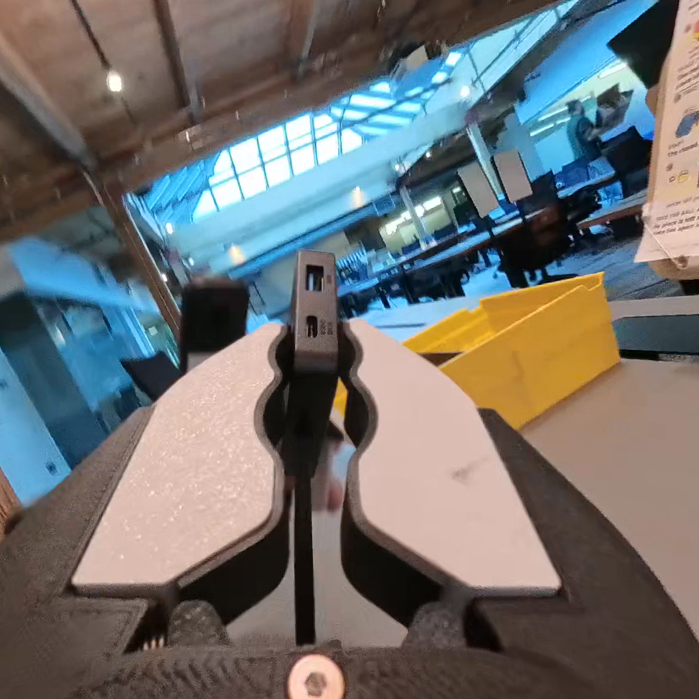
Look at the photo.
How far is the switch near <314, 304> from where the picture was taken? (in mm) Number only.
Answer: 134
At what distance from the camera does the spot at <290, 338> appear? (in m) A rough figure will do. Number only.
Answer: 0.12
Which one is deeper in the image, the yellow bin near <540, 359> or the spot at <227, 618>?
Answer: yellow bin near <540, 359>
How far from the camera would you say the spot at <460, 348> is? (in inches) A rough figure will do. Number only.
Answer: 28
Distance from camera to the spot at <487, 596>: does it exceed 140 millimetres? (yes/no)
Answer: no
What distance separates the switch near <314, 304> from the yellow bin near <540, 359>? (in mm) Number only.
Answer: 425
